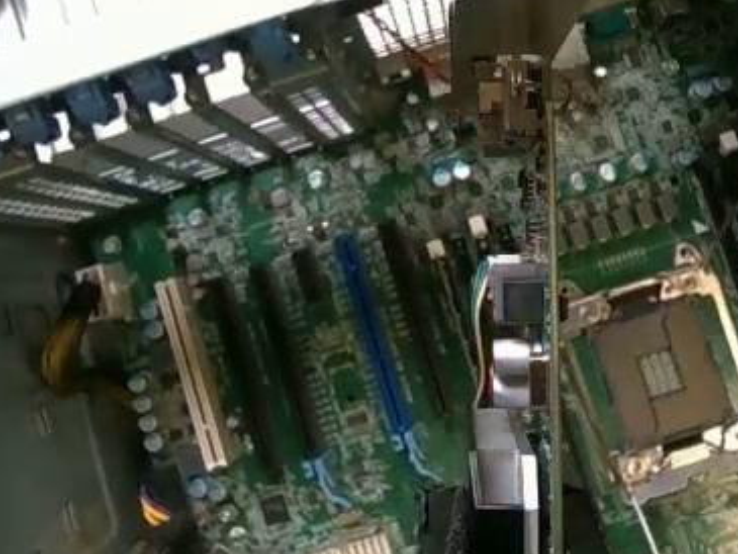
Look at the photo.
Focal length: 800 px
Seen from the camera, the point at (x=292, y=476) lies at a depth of 37.0 cm.
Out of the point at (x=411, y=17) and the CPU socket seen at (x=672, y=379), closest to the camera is the point at (x=411, y=17).
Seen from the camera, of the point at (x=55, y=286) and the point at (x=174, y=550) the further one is the point at (x=55, y=286).
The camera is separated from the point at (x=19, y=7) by 41.5 cm.
